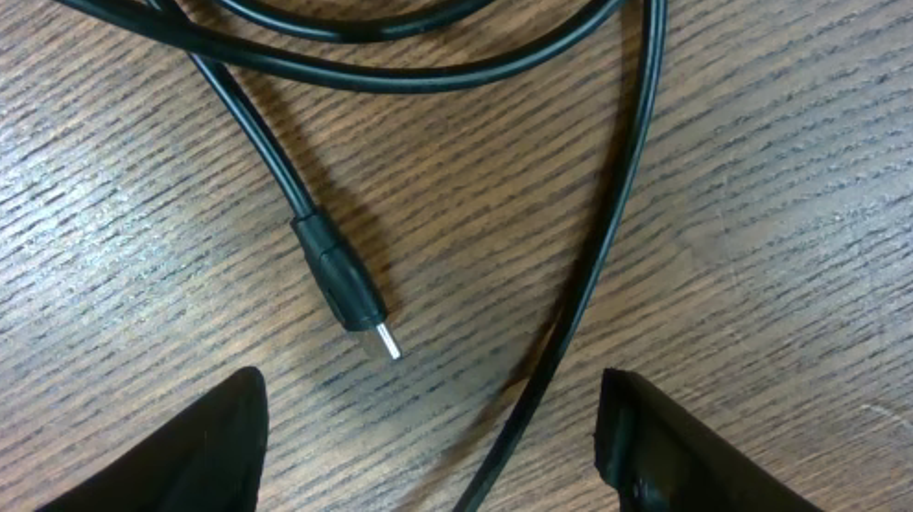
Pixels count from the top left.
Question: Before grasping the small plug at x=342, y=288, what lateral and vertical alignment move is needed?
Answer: 0.017m left, then 0.013m up.

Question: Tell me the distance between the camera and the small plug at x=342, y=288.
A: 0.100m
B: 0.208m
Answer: A

